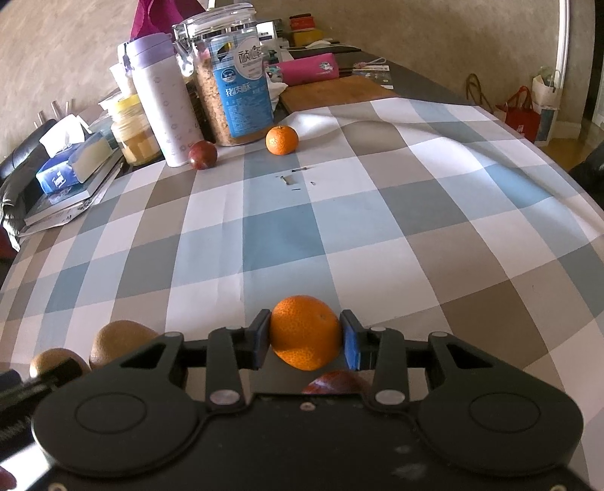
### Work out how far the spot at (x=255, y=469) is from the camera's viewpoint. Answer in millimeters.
Around 36mm.

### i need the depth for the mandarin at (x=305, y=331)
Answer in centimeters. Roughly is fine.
Looks like 12cm.

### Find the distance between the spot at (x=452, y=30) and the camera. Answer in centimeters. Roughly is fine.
Roughly 108cm from the viewpoint.

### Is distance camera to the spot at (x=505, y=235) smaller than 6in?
no

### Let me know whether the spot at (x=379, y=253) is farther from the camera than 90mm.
yes

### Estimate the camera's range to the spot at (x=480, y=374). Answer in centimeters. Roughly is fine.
The depth is 6cm.

